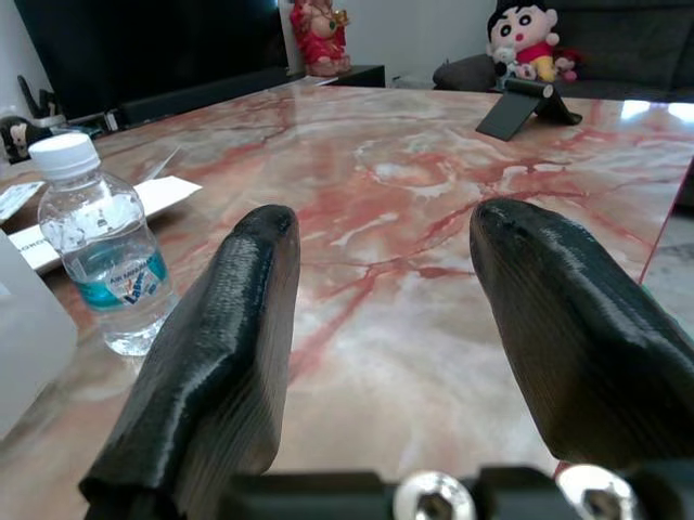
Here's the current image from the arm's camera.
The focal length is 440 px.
**Estimate how far from the lens point x=521, y=163 is.
(1) 137 millimetres
(2) 896 millimetres
(3) 479 millimetres
(4) 256 millimetres**
3

**what is distance of point x=148, y=157 to the camera
(1) 333 millimetres
(2) 1344 millimetres
(3) 2701 millimetres
(4) 669 millimetres**
4

**Who's closer to the camera, point x=407, y=400 or point x=303, y=105?
(1) point x=407, y=400
(2) point x=303, y=105**
1

**Quick one: depth of point x=392, y=243?
(1) 3587 millimetres
(2) 781 millimetres
(3) 1674 millimetres
(4) 365 millimetres**
4

**Estimate the real-world distance between point x=407, y=400 and point x=392, y=243.
(1) 70 millimetres
(2) 106 millimetres
(3) 160 millimetres
(4) 243 millimetres**
3

**Let me know the depth of point x=486, y=379.
(1) 235 millimetres
(2) 473 millimetres**
1

**What is the direct line distance between point x=303, y=105 and point x=148, y=157?
(1) 316 millimetres
(2) 198 millimetres**
1

